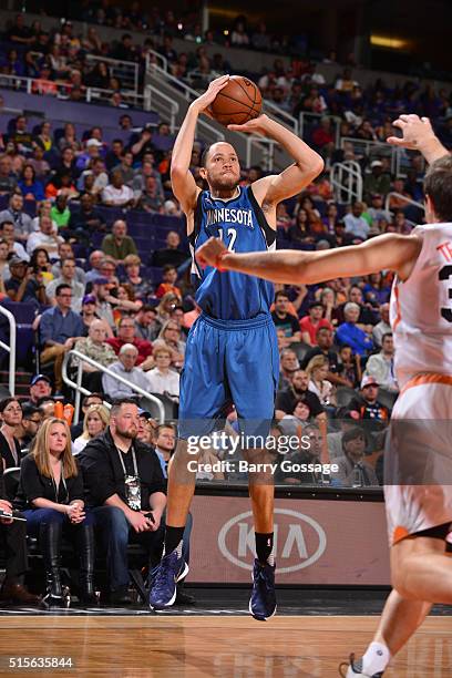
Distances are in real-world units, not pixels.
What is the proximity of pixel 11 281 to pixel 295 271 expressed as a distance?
327 inches

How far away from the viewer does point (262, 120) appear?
5.75 meters

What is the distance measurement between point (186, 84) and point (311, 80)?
3791 millimetres

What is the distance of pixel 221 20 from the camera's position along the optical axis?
27750mm

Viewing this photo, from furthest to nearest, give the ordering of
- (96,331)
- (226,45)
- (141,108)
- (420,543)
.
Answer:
(226,45) > (141,108) > (96,331) > (420,543)

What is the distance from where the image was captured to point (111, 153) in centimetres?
1611

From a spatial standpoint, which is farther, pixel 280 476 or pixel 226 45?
pixel 226 45

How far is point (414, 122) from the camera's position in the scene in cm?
467

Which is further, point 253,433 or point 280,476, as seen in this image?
point 280,476

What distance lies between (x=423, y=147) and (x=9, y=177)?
416 inches

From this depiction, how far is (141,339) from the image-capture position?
11.4 meters

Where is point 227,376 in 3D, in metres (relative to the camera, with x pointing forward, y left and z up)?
(5.68, -0.01, -0.20)

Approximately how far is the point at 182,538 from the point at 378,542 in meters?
3.20

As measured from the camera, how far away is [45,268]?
39.8ft

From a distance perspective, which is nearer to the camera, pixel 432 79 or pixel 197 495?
pixel 197 495

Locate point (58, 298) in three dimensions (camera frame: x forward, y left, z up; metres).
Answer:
(10.84, 1.71, 0.41)

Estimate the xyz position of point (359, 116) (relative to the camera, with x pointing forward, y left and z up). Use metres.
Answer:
(22.53, -2.83, 4.70)

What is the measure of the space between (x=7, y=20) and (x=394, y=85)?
398 inches

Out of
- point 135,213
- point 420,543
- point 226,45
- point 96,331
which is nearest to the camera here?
point 420,543

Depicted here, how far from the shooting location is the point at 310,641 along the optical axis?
5.83 meters

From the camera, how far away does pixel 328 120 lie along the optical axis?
21.0m

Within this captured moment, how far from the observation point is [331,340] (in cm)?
1262

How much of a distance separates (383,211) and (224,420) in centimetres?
1146
